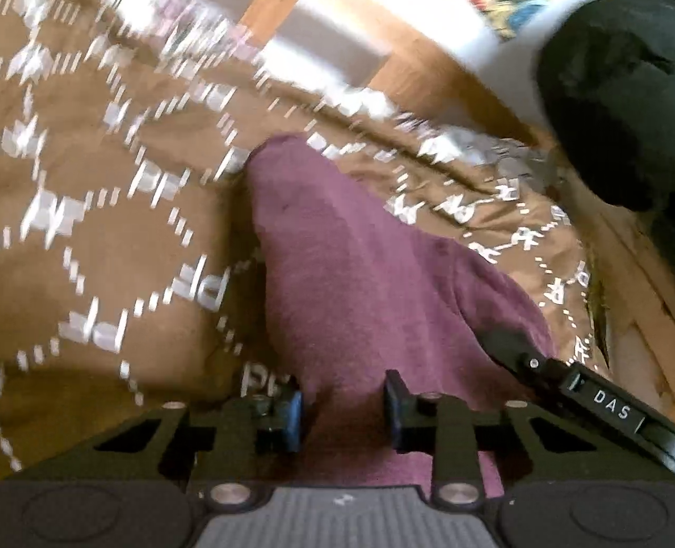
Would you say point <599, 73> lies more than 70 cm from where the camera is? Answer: No
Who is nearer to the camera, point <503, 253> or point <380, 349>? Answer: Point <380, 349>
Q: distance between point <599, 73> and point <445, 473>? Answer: ~40.4 cm
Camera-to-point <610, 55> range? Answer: ~27.0 cm
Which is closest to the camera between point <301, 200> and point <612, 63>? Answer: Point <301, 200>
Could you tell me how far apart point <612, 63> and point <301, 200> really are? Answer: ~34.6 cm
